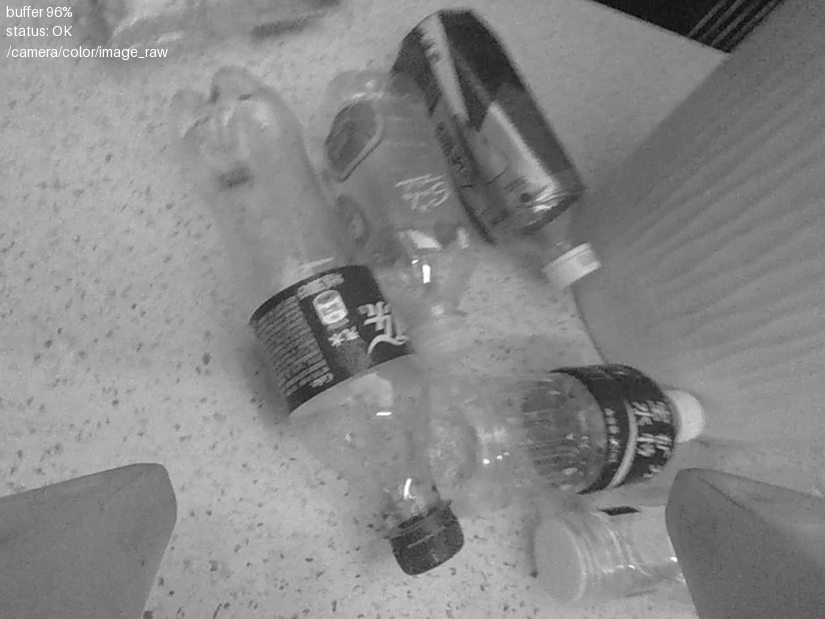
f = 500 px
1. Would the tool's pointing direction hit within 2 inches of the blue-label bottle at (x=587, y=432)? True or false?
false
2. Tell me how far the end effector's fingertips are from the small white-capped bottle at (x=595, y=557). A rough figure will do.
7 inches
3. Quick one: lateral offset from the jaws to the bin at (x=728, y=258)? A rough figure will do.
6 inches to the right
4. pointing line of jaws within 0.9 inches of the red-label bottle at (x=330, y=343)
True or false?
false
